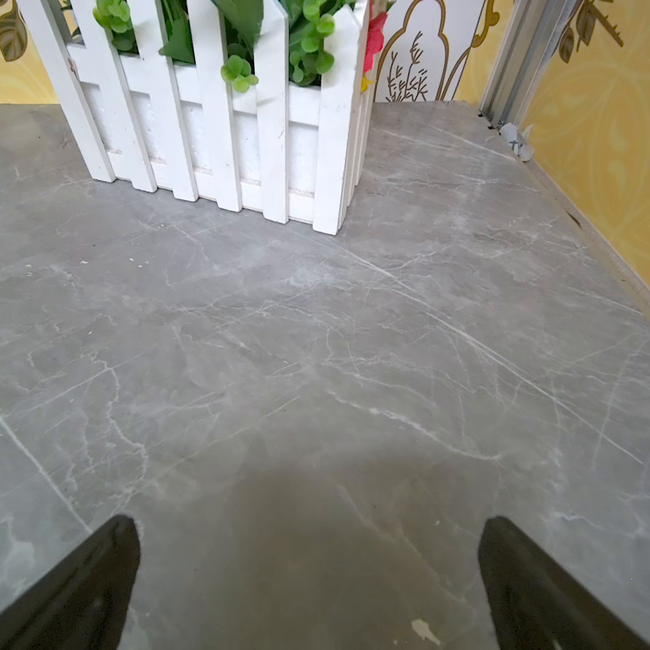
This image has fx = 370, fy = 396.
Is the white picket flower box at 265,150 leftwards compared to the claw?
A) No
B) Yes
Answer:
B
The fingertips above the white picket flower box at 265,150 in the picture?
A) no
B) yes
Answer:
A
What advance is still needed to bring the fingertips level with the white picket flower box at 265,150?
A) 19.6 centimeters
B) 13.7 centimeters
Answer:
A
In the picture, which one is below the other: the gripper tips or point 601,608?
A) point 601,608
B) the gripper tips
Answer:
A
